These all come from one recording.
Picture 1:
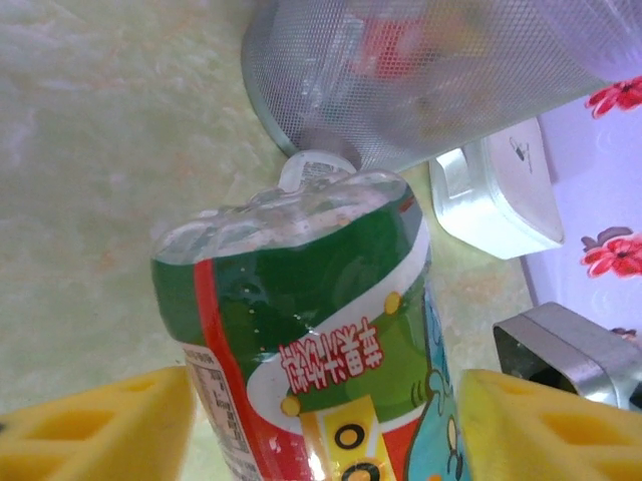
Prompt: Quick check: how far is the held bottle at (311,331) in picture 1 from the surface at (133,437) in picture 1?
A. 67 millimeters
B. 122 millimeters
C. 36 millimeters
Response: C. 36 millimeters

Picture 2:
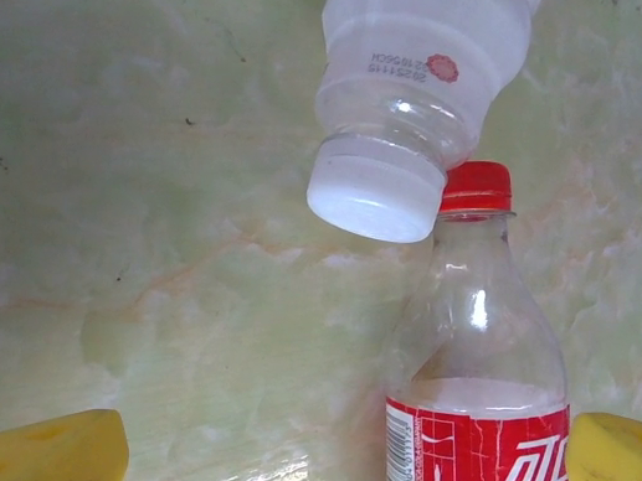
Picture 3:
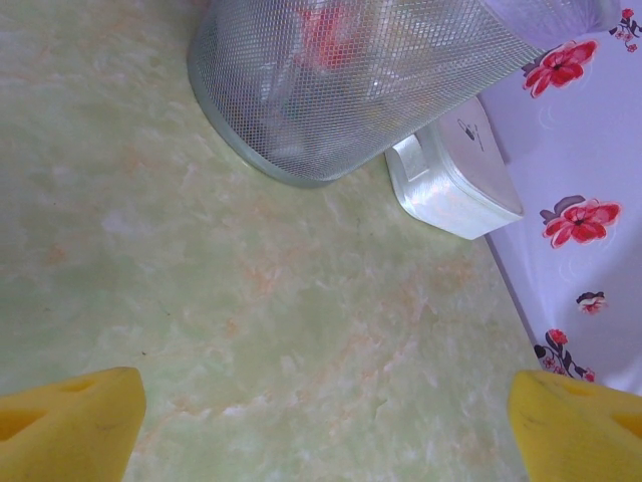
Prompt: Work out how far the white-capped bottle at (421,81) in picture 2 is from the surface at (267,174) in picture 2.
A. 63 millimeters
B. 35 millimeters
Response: A. 63 millimeters

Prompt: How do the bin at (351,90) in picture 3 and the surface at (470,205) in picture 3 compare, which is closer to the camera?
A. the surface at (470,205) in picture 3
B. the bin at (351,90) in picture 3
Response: B. the bin at (351,90) in picture 3

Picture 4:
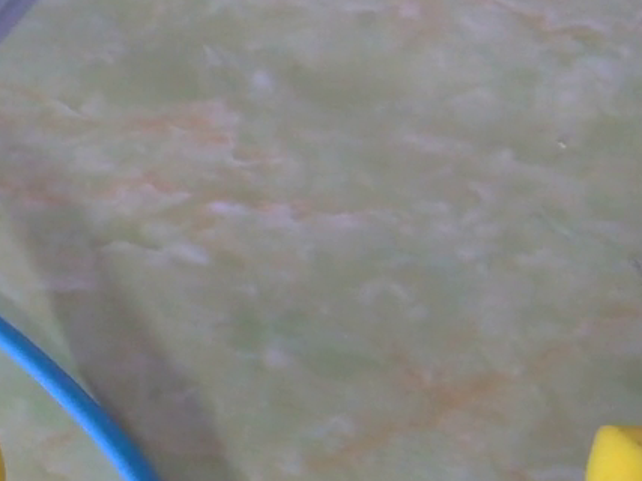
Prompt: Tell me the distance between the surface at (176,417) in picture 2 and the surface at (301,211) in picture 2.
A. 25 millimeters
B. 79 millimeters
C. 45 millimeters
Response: B. 79 millimeters

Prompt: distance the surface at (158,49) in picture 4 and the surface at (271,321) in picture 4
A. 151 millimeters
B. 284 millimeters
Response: A. 151 millimeters

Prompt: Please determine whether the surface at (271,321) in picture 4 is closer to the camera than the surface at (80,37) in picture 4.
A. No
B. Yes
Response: B. Yes

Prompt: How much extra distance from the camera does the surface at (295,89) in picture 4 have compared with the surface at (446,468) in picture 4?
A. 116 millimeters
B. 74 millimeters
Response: B. 74 millimeters

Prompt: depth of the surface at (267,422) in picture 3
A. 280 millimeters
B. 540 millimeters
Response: A. 280 millimeters

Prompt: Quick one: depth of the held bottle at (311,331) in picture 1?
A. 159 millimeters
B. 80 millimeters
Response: B. 80 millimeters

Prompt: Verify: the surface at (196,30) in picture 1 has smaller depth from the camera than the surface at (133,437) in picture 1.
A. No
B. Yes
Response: A. No

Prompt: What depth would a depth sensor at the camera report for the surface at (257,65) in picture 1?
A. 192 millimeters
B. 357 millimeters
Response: B. 357 millimeters

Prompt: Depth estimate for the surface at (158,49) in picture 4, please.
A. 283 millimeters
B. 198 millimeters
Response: A. 283 millimeters

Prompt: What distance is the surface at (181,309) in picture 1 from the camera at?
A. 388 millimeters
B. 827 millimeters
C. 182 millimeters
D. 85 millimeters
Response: D. 85 millimeters

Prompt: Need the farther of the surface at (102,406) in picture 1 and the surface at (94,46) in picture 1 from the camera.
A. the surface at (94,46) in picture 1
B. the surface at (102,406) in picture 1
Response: A. the surface at (94,46) in picture 1

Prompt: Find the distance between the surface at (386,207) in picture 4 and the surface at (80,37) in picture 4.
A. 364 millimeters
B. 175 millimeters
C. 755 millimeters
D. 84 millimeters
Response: B. 175 millimeters

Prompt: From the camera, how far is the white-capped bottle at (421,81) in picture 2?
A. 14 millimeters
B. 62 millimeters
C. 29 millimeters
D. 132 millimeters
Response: D. 132 millimeters

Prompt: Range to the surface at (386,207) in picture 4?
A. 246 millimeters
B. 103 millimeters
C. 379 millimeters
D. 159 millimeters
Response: A. 246 millimeters

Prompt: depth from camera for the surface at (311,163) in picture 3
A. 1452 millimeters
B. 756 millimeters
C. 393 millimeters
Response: C. 393 millimeters

